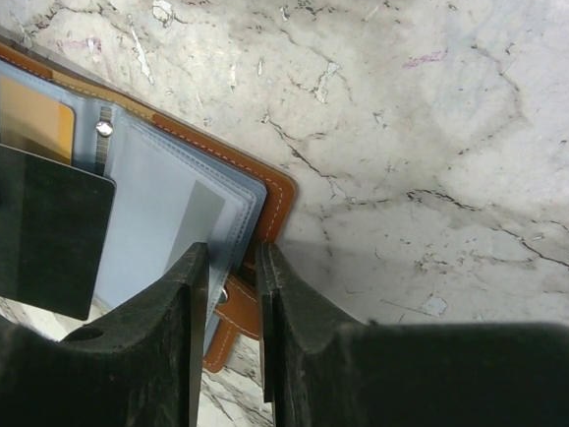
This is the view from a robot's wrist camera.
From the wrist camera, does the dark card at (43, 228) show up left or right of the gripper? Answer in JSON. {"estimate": "left"}
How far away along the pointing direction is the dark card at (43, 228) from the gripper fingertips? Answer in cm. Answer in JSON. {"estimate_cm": 2.3}
